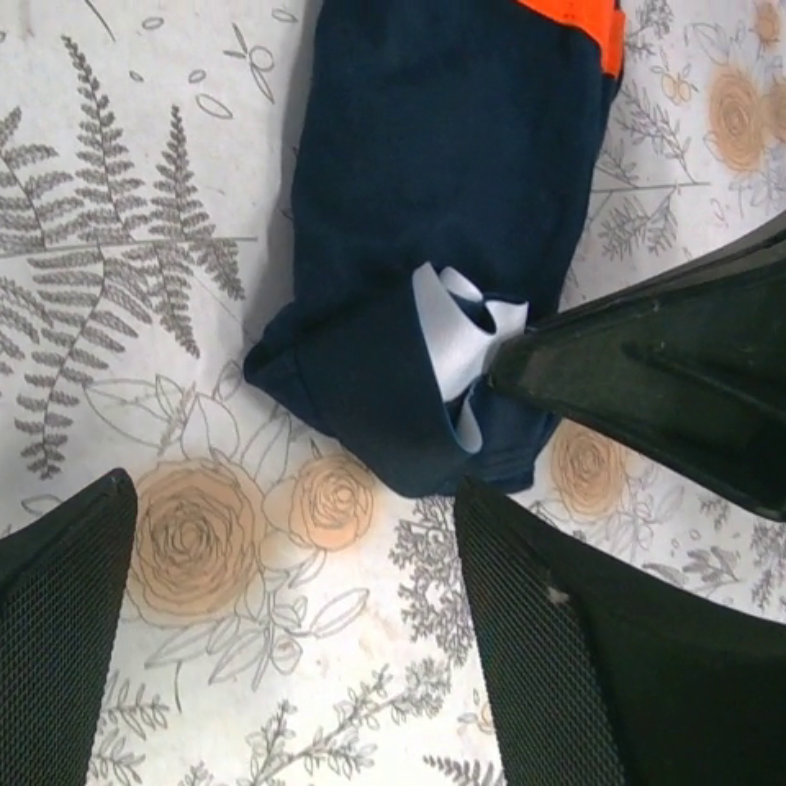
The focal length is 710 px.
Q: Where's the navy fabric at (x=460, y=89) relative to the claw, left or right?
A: right
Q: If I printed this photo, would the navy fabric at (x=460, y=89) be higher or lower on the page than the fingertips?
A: higher
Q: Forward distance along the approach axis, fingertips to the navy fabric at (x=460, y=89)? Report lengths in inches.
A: 4.1 inches
